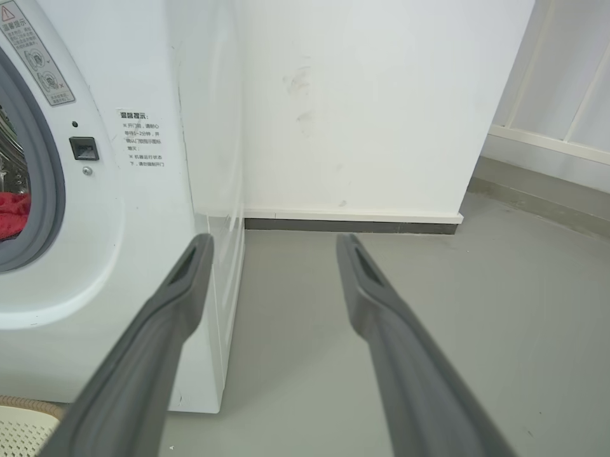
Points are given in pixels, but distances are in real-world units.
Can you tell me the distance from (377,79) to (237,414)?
810 mm

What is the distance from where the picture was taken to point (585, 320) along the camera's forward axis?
2.706ft

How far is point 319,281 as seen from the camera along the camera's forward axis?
85.7 centimetres

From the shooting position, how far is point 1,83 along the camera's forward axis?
0.23m

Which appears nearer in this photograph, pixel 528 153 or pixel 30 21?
pixel 30 21

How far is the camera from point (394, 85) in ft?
2.67

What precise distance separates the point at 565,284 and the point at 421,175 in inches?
19.47

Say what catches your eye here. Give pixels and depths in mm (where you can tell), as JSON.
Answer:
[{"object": "pale railing", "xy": [603, 157], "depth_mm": 1254}, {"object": "dark baseboard", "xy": [350, 226]}, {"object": "machine", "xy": [143, 190], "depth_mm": 277}]

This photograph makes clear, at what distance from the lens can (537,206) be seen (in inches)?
49.10

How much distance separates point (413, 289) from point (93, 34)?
0.85 meters

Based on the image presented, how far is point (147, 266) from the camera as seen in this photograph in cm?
32.7

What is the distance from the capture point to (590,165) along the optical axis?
1.32 m

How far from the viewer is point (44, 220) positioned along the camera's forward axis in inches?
12.05

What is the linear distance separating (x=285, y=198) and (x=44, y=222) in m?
0.71

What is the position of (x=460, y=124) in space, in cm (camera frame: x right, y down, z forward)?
(41.2, -27.9, 88.1)

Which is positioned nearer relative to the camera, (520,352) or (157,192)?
(157,192)

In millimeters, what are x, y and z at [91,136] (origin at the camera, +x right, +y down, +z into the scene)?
(-196, -85, 265)

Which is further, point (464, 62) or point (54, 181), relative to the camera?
point (464, 62)
